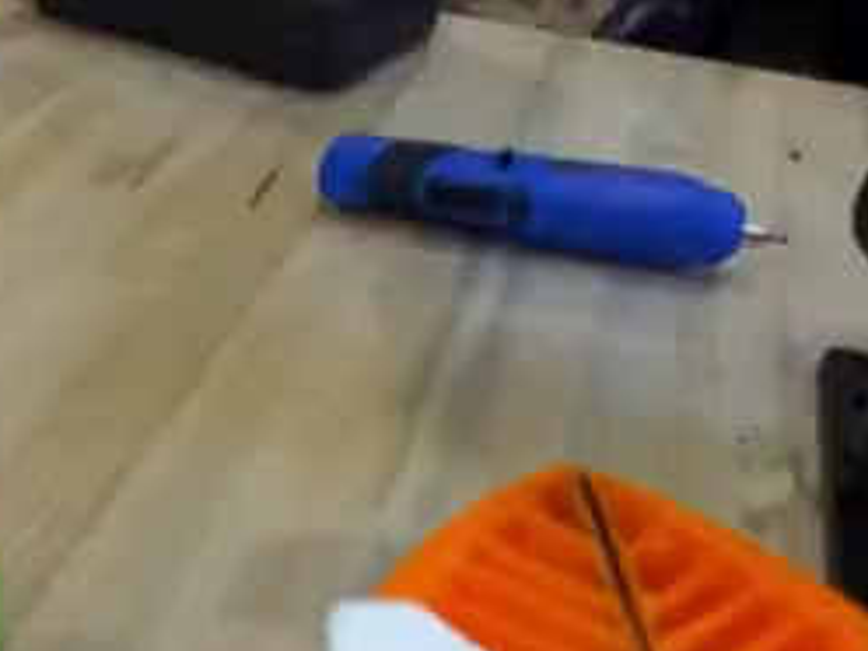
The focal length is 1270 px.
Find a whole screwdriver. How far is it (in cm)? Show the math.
Position in the image: (526, 201)
Edge pixels: (321, 177), (748, 231)
Apparent size = sqrt((748 - 321)^2 + (231 - 177)^2) = 430 px
Actual size: about 20.4 cm
Distance from the camera = focal length * actual size / apparent size = 1270 * 20.4 / 430 = 60.3 cm
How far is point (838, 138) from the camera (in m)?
0.79
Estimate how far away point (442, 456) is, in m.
0.48
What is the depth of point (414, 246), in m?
0.62
